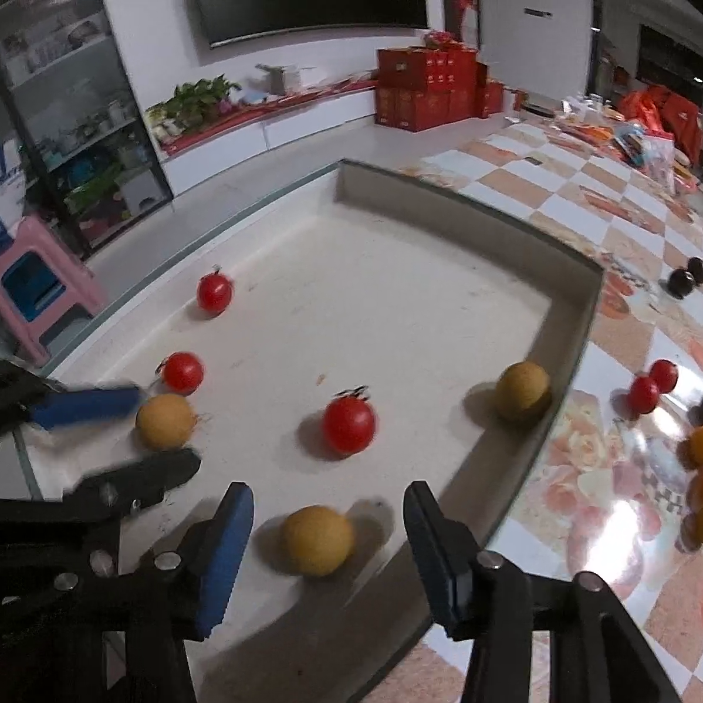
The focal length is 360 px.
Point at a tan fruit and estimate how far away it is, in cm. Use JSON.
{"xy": [318, 539], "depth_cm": 11.0}
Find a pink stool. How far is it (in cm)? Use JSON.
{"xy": [37, 288], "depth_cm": 98.5}
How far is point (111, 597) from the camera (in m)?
0.06
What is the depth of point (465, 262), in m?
0.21
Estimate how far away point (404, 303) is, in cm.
19.1
